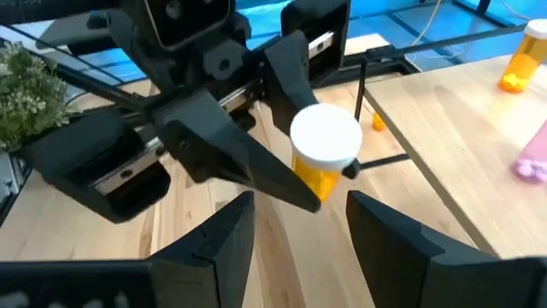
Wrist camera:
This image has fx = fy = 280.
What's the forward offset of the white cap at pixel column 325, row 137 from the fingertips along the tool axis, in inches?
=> 0.4
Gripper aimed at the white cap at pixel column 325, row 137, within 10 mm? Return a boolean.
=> false
